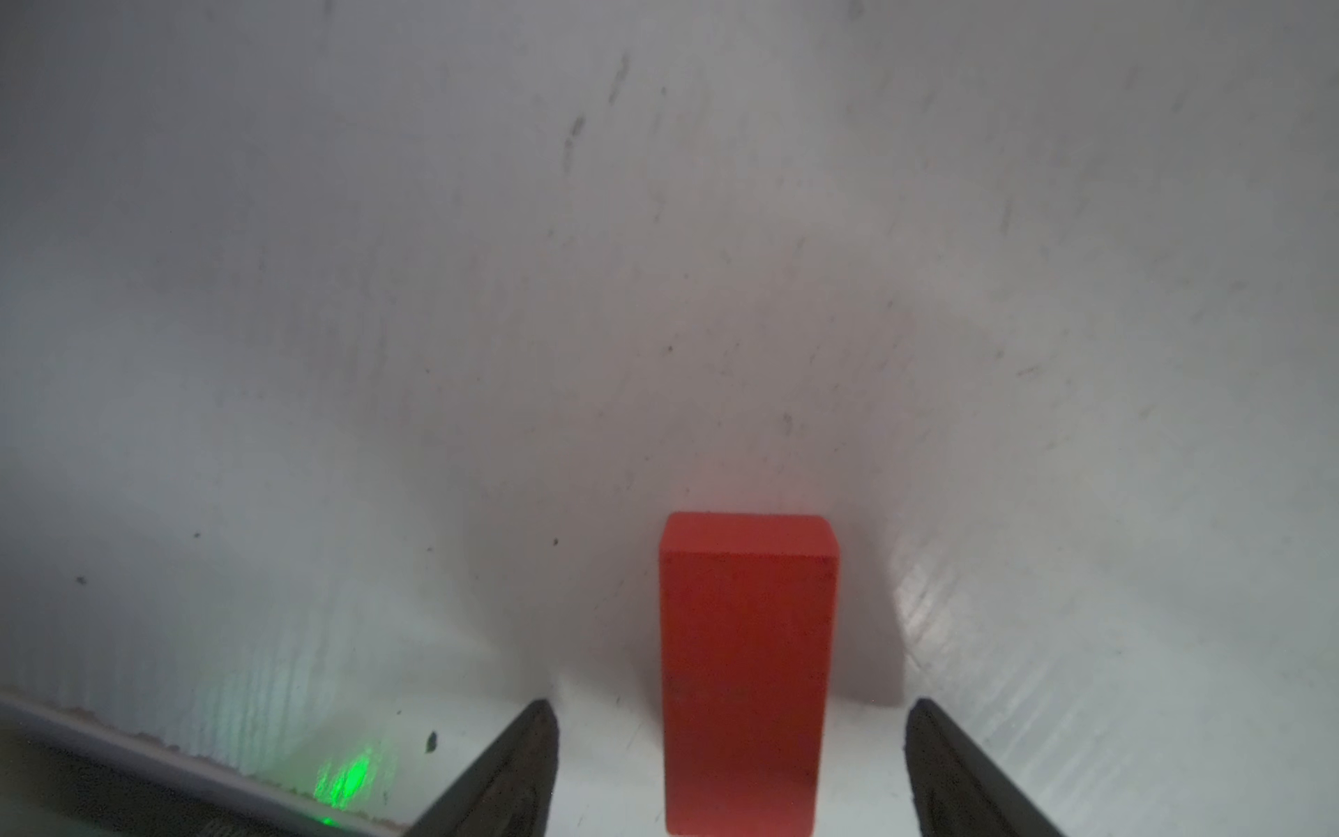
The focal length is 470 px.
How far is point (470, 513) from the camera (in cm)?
9.0
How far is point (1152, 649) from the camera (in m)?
0.094
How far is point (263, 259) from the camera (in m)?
0.077
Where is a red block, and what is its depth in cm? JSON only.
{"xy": [746, 568], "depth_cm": 7.2}
